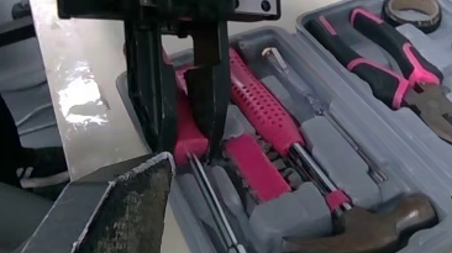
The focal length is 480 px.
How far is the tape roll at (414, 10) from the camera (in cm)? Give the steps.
Real size ≈ 4.2 cm
Edge pixels: (385, 2), (441, 17)
Size in pixels = √((441 − 385)² + (17 − 2)²) = 58 px
Depth = focal length × real size ÷ size in pixels = 480 × 4.2 ÷ 58 = 34.8 cm
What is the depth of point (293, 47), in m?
0.318
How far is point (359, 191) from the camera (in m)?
0.243
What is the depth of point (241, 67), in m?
0.311
